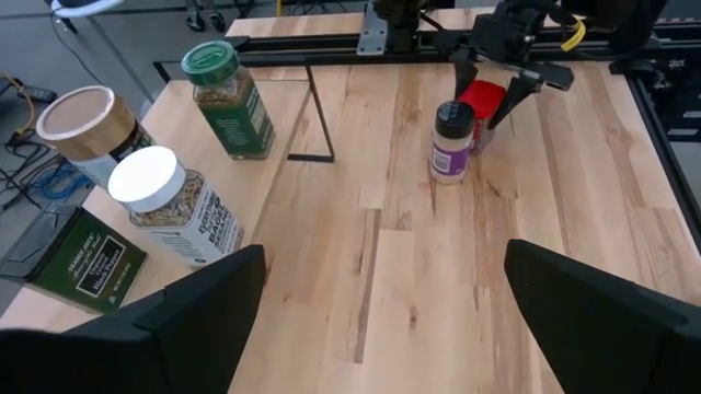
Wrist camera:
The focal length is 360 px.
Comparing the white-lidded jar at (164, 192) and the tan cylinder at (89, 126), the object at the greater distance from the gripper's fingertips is the tan cylinder.
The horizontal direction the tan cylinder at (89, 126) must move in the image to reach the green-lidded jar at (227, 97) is right.
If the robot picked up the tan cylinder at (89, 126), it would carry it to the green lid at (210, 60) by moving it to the right in the frame.
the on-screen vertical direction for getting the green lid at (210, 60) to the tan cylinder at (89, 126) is down
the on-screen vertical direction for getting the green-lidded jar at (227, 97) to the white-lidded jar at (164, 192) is down
